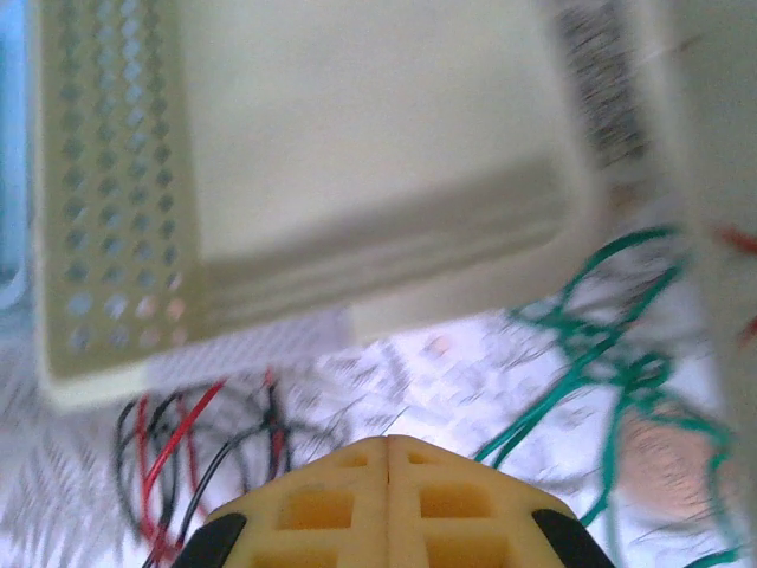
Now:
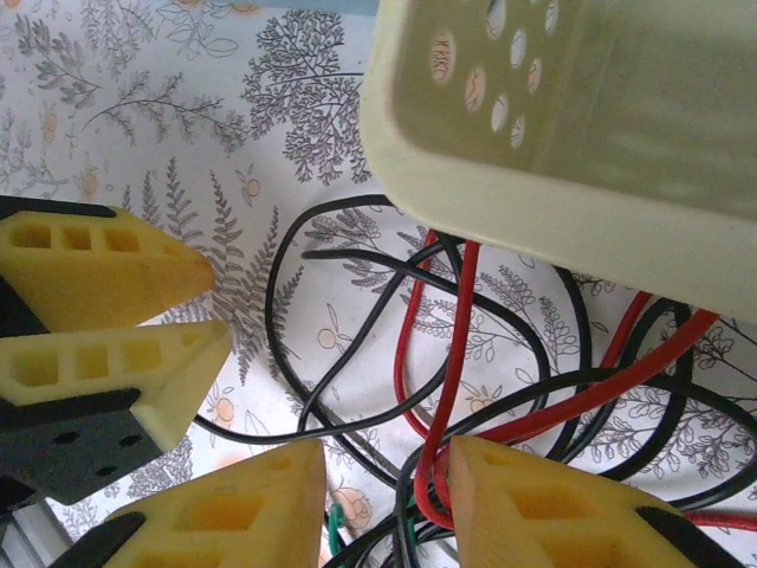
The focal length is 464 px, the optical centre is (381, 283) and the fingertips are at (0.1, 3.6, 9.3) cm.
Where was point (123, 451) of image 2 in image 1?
out of view
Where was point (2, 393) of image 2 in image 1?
out of view
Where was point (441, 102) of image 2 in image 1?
[94, 355]
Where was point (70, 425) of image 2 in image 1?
out of view
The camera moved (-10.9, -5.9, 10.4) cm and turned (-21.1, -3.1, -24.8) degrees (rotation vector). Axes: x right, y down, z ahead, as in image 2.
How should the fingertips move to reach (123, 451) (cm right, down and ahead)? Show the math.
Same point in image 1: out of view, so can't triangulate
Estimated depth ≈ 12.8 cm
Right of the camera = (x - centre x) × depth / focal length = (123 - 381) × 12.8 / 464 = -7.1 cm
Down from the camera = (y - centre y) × depth / focal length = (451 - 283) × 12.8 / 464 = 4.6 cm
From the fingertips = (right, down, depth) - fingertips = (-7.1, 4.6, 12.8) - (0.1, 3.6, 9.3) = (-7.2, 1.0, 3.5) cm
Between the fingers? no
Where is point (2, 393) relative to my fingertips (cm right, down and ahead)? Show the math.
Same point in image 1: out of view, so can't triangulate
Estimated depth ≈ 10.5 cm
Right of the camera = (x - centre x) × depth / focal length = (2 - 381) × 10.5 / 464 = -8.6 cm
Down from the camera = (y - centre y) × depth / focal length = (393 - 283) × 10.5 / 464 = 2.5 cm
From the fingertips = (right, down, depth) - fingertips = (-8.6, 2.5, 10.5) - (0.1, 3.6, 9.3) = (-8.7, -1.1, 1.2) cm
Between the fingers? no
